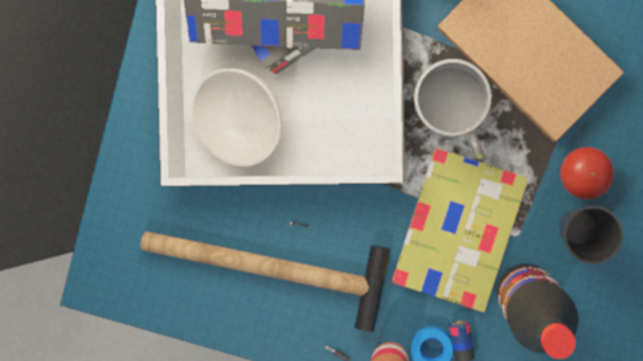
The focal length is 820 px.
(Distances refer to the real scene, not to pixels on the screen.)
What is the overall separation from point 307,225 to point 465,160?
225 millimetres

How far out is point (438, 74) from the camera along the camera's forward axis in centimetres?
106.9

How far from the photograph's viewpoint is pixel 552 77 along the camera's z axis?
1021mm

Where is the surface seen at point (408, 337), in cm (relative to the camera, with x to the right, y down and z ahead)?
(11.5, 21.0, 108.9)

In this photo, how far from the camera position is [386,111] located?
1.081 meters

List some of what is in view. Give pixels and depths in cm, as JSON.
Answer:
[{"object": "bottle", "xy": [537, 310], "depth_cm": 84.3}, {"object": "mug", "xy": [454, 101], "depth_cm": 106.7}]

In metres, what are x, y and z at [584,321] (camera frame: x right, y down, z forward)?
(0.345, 0.186, 1.056)

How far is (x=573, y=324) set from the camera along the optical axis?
2.810 feet

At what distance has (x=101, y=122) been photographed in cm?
150.1

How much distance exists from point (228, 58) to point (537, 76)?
0.406 m

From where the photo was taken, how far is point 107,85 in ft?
4.870

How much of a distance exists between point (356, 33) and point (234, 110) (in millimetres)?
208

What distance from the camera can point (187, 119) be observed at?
111.9 centimetres

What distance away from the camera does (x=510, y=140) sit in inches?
41.83
